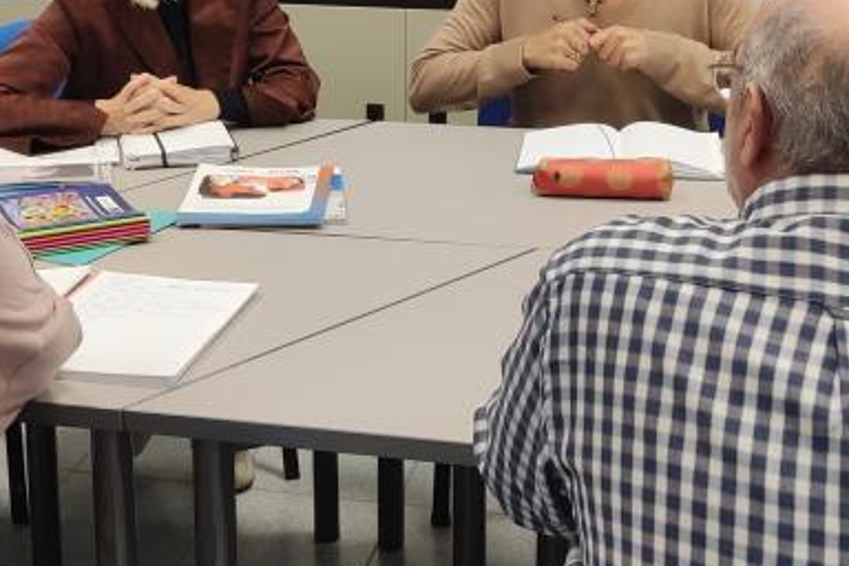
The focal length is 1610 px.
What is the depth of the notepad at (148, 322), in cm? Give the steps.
Edges: (68, 296), (243, 309)
Real span ≈ 21.2 cm
Span in the image = √((243 - 68)² + (309 - 296)²) = 175 px
Distance = focal length × real span / span in the image = 1610 × 21.2 / 175 = 195.0 cm
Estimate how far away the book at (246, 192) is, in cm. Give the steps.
Edges: (183, 197), (332, 199)
Real span ≈ 22.6 cm
Span in the image = √((332 - 183)² + (199 - 197)²) = 149 px
Distance = focal length × real span / span in the image = 1610 × 22.6 / 149 = 244.2 cm
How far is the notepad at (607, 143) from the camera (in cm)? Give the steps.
Edges: (520, 146), (722, 152)
Real span ≈ 33.6 cm
Span in the image = √((722 - 520)² + (152 - 146)²) = 202 px
Distance = focal length × real span / span in the image = 1610 × 33.6 / 202 = 267.8 cm
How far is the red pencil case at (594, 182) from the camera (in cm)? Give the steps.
Edges: (531, 179), (674, 179)
Real span ≈ 21.9 cm
Span in the image = 674 - 531 = 143 px
Distance = focal length × real span / span in the image = 1610 × 21.9 / 143 = 246.6 cm
